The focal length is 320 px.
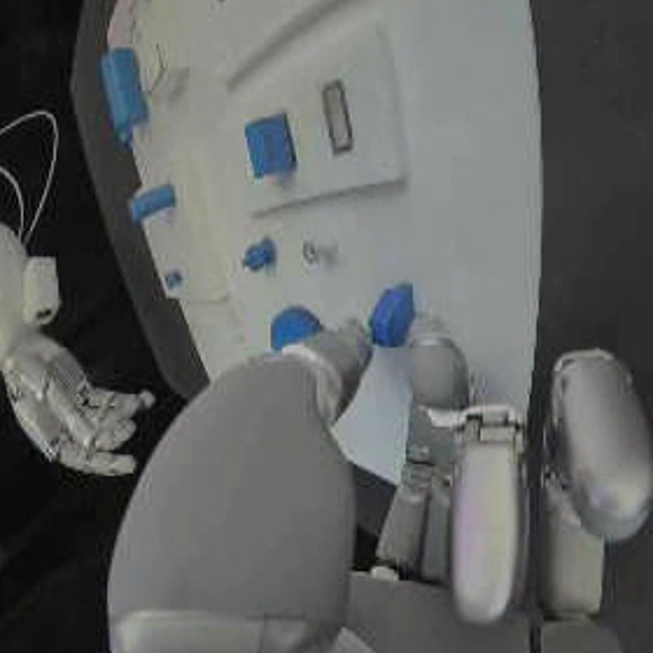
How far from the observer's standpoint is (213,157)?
20.8cm

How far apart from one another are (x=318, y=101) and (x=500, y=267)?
9.6 centimetres

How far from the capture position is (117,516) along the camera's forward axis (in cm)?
73.8

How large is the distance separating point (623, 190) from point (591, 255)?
23mm

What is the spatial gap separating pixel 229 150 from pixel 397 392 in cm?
16.2

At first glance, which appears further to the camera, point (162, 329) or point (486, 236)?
point (162, 329)

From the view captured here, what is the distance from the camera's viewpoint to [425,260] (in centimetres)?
13.6

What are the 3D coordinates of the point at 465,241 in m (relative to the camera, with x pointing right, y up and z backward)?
(0.055, 0.029, -0.120)

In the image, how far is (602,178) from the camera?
0.077m

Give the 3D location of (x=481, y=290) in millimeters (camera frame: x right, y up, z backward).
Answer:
(64, 14, -122)

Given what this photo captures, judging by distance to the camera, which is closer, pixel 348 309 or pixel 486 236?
pixel 486 236

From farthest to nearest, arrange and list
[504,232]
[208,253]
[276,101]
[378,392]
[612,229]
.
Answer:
[208,253]
[378,392]
[276,101]
[504,232]
[612,229]

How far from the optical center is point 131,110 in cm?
24.4

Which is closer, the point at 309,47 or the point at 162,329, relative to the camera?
the point at 309,47

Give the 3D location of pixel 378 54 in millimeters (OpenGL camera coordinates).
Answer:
(17, 84, -106)

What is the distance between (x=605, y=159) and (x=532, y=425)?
10.0 centimetres

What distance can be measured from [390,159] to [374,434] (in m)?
0.150

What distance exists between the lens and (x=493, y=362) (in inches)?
5.12

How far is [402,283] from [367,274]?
2.2 centimetres

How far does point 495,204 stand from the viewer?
105 millimetres

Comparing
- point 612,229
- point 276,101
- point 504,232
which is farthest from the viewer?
point 276,101

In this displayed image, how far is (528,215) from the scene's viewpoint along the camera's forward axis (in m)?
0.098

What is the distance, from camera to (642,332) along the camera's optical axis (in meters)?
0.080
